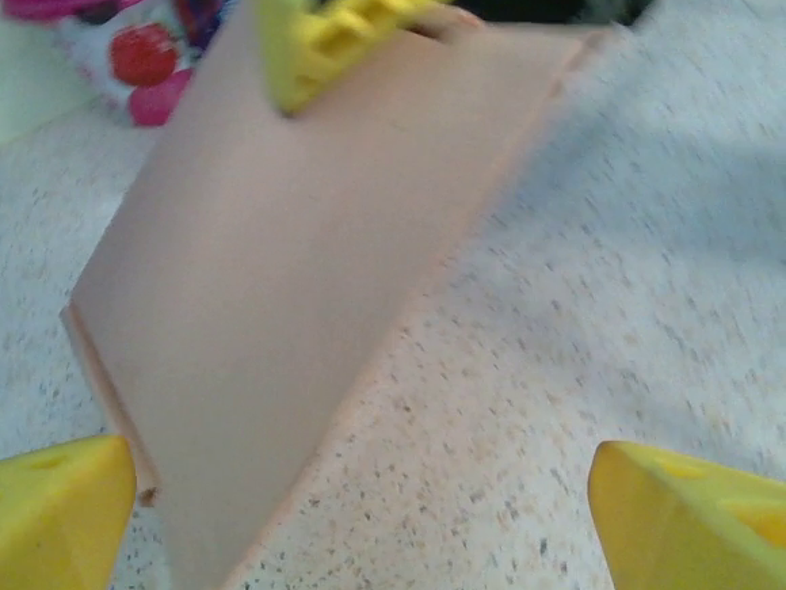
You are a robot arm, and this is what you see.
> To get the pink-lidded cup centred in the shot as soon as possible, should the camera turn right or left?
left
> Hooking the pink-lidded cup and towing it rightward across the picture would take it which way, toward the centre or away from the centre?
toward the centre
